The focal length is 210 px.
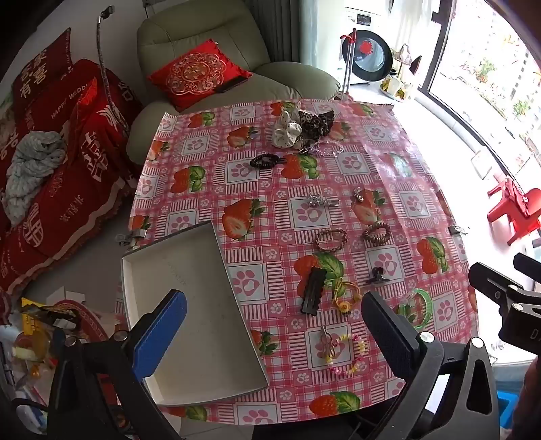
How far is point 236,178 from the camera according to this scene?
433 millimetres

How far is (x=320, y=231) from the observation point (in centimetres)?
37.2

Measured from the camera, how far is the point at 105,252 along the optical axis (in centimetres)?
93.3

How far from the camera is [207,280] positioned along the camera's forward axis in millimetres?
336

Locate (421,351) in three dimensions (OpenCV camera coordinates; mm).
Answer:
(58, 47, 56)

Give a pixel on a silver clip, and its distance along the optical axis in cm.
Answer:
(321,201), 39.1 cm

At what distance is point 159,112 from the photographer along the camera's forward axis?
72.0cm

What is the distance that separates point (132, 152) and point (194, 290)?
65.9cm

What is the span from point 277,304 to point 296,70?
1018 millimetres

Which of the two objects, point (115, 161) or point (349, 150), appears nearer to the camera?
point (349, 150)

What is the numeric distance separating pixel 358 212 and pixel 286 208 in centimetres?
14.3

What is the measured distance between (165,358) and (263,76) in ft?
3.970

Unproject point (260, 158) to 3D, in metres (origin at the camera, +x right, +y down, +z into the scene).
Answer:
(-0.026, -0.161, 0.443)

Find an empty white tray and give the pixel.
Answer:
[189,304]

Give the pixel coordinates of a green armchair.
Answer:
[239, 48]

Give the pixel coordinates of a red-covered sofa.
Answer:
[64, 169]

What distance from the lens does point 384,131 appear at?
1.631 ft

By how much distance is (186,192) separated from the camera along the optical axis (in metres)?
0.425

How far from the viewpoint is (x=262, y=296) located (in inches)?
12.89

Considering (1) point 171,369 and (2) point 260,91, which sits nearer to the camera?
(1) point 171,369

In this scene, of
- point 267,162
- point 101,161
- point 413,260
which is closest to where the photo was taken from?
point 413,260

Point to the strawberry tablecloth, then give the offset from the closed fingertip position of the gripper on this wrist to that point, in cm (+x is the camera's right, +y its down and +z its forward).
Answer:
[264, 189], offset (-1.7, -12.0, 28.6)
